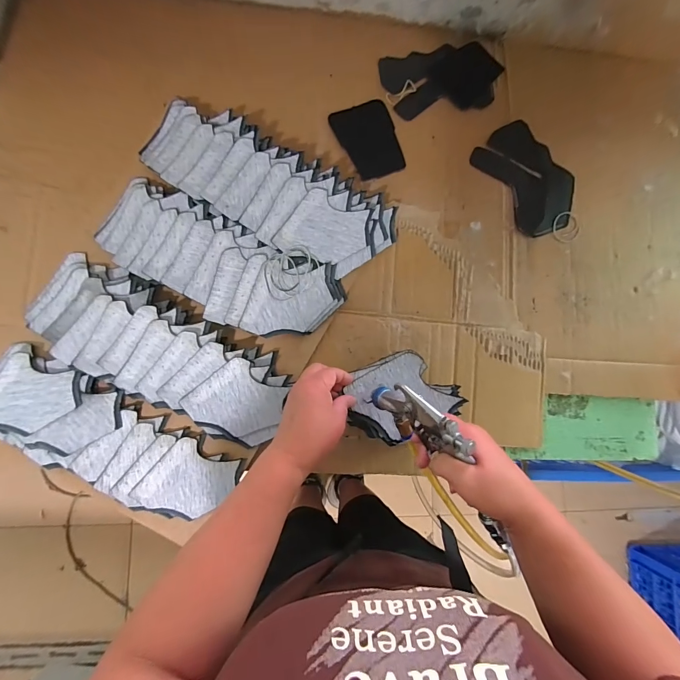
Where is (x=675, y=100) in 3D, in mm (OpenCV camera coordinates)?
(606, -432, 627)

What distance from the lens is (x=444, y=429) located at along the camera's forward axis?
0.32m

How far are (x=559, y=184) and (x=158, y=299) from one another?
656 mm

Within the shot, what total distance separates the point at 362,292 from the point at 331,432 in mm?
236

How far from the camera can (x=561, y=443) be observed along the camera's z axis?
54.8 cm

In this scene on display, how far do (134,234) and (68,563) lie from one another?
1243 millimetres

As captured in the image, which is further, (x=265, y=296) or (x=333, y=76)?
(x=333, y=76)

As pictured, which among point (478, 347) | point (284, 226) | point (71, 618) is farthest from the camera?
point (71, 618)

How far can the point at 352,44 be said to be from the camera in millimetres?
581

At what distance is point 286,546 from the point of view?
0.73 metres

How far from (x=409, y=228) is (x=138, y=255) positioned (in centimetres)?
39.7

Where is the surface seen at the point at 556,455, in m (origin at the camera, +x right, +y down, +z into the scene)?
(0.340, 0.182, 0.546)

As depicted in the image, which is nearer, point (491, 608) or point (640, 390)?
point (491, 608)

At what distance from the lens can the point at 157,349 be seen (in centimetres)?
47.4

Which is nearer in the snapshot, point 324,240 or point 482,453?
point 482,453

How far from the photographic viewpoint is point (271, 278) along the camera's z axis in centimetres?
48.6

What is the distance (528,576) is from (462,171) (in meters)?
0.55

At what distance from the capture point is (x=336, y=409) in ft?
1.29

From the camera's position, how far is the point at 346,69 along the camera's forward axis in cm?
57.4

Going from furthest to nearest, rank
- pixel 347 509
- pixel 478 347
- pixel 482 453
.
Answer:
pixel 347 509, pixel 478 347, pixel 482 453

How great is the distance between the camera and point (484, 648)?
0.22m

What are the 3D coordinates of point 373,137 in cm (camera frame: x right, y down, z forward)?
(5.5, -33.1, 56.7)

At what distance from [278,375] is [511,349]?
357 millimetres
